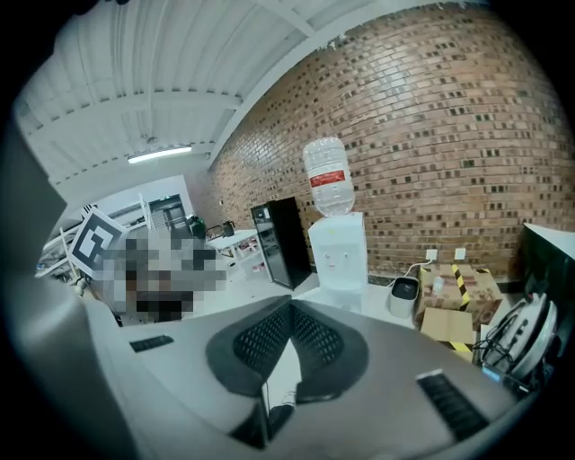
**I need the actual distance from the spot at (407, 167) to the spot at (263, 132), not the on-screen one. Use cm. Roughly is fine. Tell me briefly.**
Close to 155 centimeters.

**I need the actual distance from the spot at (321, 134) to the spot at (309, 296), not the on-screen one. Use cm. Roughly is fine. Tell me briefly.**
Close to 129 centimeters.

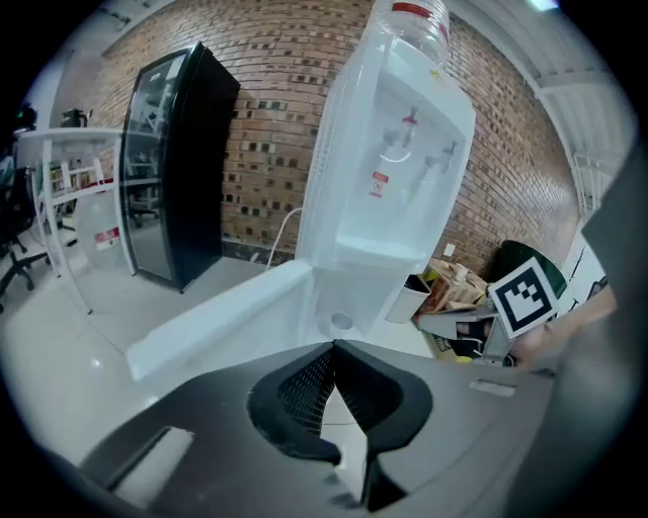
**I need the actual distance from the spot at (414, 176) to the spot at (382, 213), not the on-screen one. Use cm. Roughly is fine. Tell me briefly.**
Close to 10 centimeters.

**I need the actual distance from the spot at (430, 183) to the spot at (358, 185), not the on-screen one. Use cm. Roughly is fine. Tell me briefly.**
Close to 16 centimeters.

